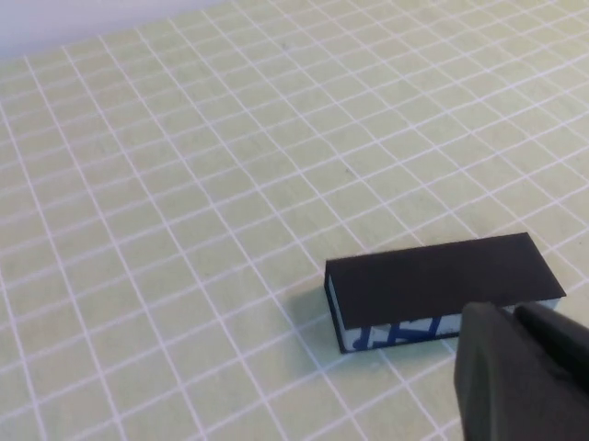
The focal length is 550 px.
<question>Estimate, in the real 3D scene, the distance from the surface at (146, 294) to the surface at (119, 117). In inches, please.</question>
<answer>9.7 in</answer>
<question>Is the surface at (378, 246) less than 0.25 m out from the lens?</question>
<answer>nope</answer>
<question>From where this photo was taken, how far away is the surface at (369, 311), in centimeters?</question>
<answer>40.0 cm</answer>
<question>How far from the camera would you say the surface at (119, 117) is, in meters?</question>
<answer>0.619 m</answer>
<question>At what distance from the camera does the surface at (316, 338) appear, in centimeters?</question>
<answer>43.1 cm</answer>
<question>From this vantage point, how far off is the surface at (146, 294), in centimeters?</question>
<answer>46.4 cm</answer>
